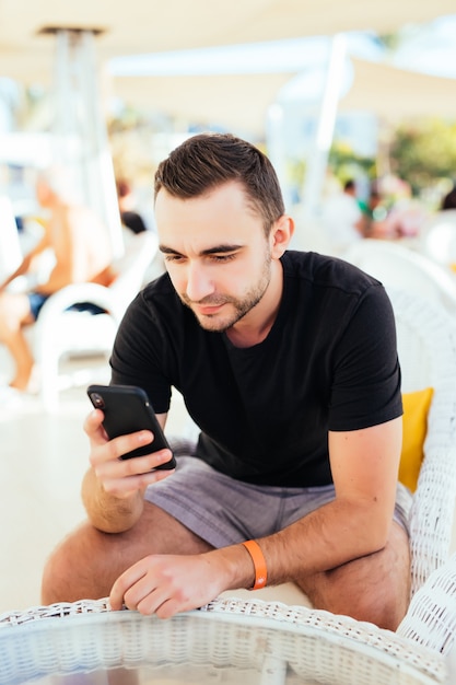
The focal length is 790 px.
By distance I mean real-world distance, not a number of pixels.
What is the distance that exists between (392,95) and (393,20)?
527 cm

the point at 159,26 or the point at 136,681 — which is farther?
the point at 159,26

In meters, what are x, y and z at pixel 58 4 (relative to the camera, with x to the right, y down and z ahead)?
(-1.27, -2.52, 5.86)

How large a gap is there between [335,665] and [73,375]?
13.0 feet

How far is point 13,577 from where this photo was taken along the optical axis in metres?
2.53

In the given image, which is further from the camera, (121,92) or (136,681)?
(121,92)

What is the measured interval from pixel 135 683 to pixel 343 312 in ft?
2.65

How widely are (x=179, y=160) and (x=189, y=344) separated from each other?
414mm

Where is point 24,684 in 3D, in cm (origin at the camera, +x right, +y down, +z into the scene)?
(-30, 50, 114)

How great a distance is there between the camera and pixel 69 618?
1186 mm

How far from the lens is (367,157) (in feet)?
102

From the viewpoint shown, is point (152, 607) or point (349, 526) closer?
point (152, 607)

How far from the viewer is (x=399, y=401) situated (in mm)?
1568

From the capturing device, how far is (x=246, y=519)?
1.82 m

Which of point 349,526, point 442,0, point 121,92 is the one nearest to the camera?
point 349,526

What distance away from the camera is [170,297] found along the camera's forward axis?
1.76 metres

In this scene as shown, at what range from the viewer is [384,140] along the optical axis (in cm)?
3484

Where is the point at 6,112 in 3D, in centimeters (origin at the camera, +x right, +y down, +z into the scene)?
(-969, -1005, 3428)

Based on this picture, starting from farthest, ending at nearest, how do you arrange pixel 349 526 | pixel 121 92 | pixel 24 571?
pixel 121 92 > pixel 24 571 > pixel 349 526

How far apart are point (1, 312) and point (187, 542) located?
355cm

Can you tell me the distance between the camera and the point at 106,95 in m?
9.80

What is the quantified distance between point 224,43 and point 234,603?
739cm

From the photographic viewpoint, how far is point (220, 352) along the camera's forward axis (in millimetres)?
1733
